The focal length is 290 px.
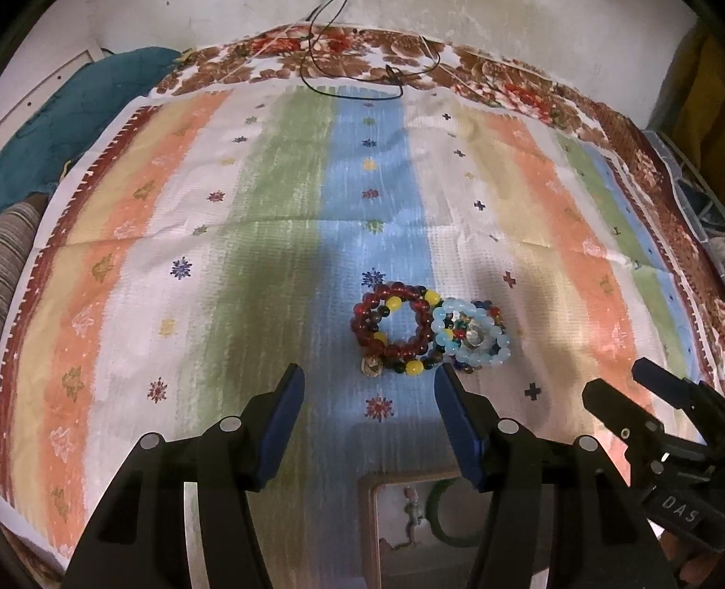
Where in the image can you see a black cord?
(392, 71)

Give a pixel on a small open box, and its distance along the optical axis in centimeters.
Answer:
(377,529), 15.7 centimeters

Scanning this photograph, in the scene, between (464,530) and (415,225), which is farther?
(415,225)

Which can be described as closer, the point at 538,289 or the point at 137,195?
the point at 538,289

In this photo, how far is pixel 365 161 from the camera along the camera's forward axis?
0.35 metres

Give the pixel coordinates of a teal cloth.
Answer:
[72, 112]

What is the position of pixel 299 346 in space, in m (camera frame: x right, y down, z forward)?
(-0.050, 0.041, 0.226)

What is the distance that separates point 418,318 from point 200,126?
1.513 feet

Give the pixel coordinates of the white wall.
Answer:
(505, 22)

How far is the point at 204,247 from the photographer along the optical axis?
257mm

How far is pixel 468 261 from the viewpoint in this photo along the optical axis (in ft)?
0.92

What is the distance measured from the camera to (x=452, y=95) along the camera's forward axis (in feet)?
1.61

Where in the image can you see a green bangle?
[441,511]

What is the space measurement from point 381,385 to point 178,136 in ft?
1.60

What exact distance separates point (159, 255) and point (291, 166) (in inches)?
7.50

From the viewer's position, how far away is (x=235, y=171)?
31.9 centimetres

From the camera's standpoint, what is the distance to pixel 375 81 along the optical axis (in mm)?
498

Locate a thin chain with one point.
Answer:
(411,520)

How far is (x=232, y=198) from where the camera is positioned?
29.6cm

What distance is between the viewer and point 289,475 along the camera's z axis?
17.2 centimetres

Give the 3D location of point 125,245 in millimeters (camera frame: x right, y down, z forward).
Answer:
(-277, -58, 250)

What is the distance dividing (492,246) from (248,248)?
0.841 ft
